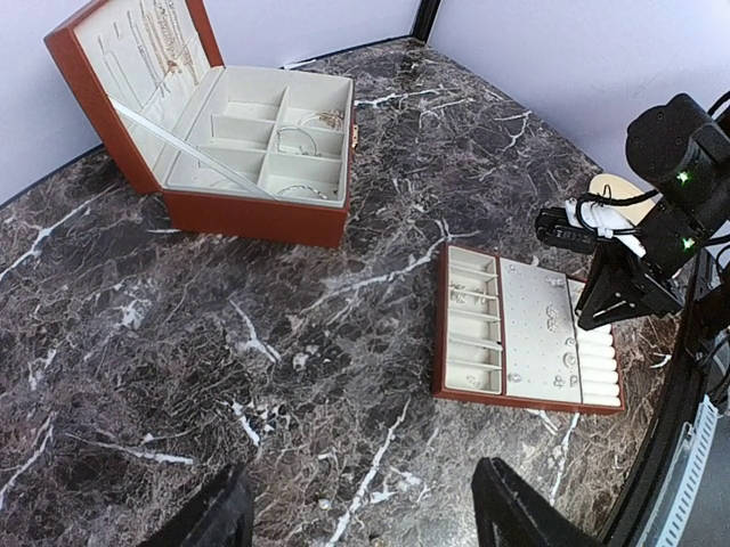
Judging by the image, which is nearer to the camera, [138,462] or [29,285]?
[138,462]

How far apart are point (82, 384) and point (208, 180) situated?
248 mm

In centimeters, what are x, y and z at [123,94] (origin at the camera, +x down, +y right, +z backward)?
(-15.6, -20.0, -27.3)

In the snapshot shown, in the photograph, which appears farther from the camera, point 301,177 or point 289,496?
point 301,177

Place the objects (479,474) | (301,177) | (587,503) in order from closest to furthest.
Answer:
(479,474), (587,503), (301,177)

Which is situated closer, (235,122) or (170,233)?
(170,233)

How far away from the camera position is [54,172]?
15.09 inches

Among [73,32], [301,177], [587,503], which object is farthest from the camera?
[301,177]

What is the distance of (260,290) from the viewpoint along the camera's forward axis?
351 millimetres

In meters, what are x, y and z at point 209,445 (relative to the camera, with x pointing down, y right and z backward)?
(0.132, -0.114, -0.272)

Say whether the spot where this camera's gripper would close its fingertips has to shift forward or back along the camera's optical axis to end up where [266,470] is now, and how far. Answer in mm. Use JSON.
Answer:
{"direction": "forward", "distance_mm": 178}

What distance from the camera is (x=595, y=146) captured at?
635 millimetres

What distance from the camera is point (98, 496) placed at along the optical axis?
22.8 centimetres

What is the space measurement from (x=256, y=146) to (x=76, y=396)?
0.328 meters

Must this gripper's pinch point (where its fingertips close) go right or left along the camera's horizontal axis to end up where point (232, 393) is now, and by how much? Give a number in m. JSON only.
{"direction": "left", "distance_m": 0.102}

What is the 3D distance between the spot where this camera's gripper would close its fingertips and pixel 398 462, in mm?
224

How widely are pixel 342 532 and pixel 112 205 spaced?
15.41 inches

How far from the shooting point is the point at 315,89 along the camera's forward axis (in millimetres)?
464

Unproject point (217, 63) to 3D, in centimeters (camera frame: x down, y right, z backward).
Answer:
(-27.1, -17.7, -43.0)

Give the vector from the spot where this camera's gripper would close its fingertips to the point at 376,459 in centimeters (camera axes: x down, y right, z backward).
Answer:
(9.4, 1.5, -19.8)

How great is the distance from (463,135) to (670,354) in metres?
0.432

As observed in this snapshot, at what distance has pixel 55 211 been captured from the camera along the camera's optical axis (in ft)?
1.150

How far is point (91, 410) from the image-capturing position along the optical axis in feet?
0.859

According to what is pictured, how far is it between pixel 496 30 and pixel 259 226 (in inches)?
25.77

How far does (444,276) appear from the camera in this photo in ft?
1.212

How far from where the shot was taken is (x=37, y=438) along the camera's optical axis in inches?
9.26

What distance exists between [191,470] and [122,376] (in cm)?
9.8
